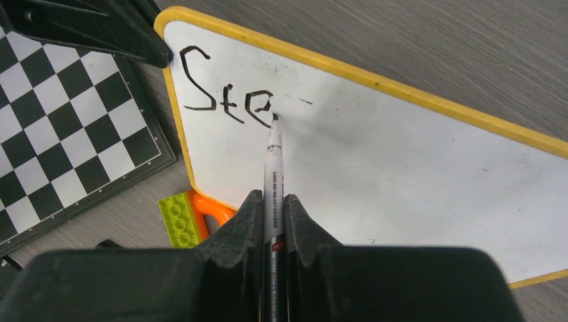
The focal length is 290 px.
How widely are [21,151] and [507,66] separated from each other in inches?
21.91

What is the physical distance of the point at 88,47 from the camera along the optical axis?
16.5cm

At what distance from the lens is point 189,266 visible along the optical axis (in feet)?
0.12

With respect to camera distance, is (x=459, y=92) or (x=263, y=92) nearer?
(x=263, y=92)

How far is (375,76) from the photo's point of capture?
0.450 ft

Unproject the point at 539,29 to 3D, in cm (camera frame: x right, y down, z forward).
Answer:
(26.1, -13.6, 29.0)

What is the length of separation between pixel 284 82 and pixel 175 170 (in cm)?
23.3

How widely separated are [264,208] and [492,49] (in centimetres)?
31.4

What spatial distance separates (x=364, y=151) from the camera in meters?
0.17

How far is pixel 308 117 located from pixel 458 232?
0.450 feet

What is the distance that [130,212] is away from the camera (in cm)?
35.6

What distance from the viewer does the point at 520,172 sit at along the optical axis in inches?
5.72

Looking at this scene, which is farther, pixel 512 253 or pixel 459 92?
pixel 459 92

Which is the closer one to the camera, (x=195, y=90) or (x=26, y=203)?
(x=195, y=90)

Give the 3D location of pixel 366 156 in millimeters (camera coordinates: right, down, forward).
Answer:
(53, -5, 177)

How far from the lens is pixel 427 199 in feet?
0.61

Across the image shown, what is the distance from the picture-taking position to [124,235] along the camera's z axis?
14.11 inches
